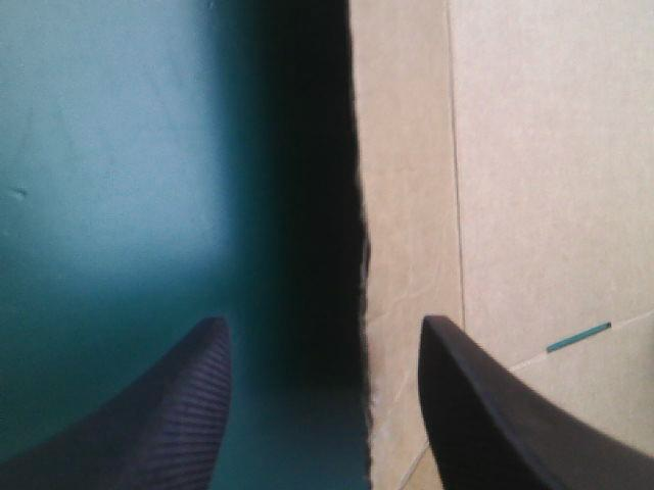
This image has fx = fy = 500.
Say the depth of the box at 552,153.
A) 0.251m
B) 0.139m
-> A) 0.251m
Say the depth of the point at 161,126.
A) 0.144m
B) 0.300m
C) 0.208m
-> A) 0.144m
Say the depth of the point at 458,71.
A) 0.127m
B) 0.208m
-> B) 0.208m
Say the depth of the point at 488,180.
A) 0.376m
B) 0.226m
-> B) 0.226m
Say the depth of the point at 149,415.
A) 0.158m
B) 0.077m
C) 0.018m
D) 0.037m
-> B) 0.077m
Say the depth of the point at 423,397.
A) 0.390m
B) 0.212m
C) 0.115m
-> C) 0.115m
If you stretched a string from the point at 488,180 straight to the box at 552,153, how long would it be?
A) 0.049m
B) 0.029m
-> A) 0.049m
